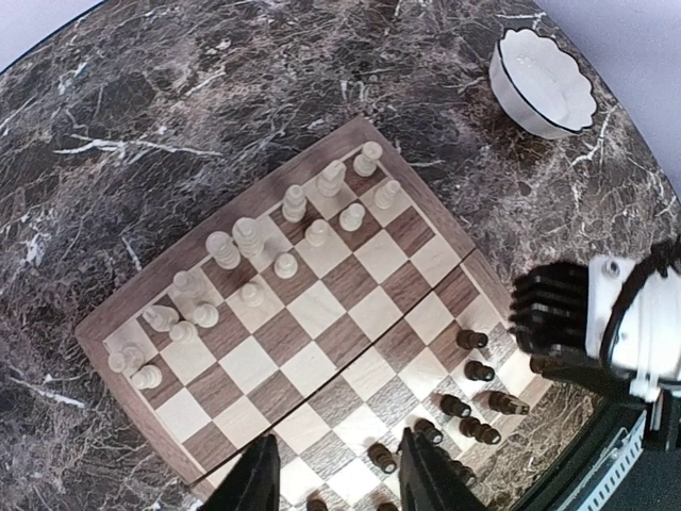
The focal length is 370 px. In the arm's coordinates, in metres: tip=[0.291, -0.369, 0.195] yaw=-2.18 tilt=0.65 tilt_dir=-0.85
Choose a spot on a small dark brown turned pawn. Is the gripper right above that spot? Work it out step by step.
Small dark brown turned pawn: pixel (381, 458)
Where the gripper would land: (300, 381)
Offset right in the picture ≈ 0.051 m
Offset up in the picture ≈ -0.054 m
Picture right, in the arm's axes = (cos(yaw), sin(yaw)) = (cos(-2.18), sin(-2.18)) = (-0.572, -0.820)
Picture up, in the arm's axes = (-sin(yaw), cos(yaw)) = (0.820, -0.572)
Move = offset right × picture right + offset up × picture up = 0.051 × (-0.572, -0.820) + (-0.054) × (0.820, -0.572) = (-0.073, -0.011) m
Goal = tip + move = (0.291, -0.369) + (-0.073, -0.011) = (0.218, -0.380) m
Length of the move = √((-0.073)² + (-0.011)²) = 0.074 m
Lined up (within 0.02 m)? 0.074 ≥ 0.02, so no
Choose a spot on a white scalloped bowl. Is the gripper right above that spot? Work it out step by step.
White scalloped bowl: pixel (540, 87)
Where the gripper would land: (300, 381)
Offset right in the picture ≈ 0.276 m
Offset up in the picture ≈ 0.295 m
Picture right, in the arm's axes = (cos(yaw), sin(yaw)) = (cos(-2.18), sin(-2.18)) = (-0.572, -0.820)
Picture up, in the arm's axes = (-sin(yaw), cos(yaw)) = (0.820, -0.572)
Move = offset right × picture right + offset up × picture up = 0.276 × (-0.572, -0.820) + 0.295 × (0.820, -0.572) = (0.084, -0.395) m
Goal = tip + move = (0.291, -0.369) + (0.084, -0.395) = (0.375, -0.764) m
Length of the move = √(0.084² + (-0.395)²) = 0.404 m
Lined up (within 0.02 m)? 0.404 ≥ 0.02, so no
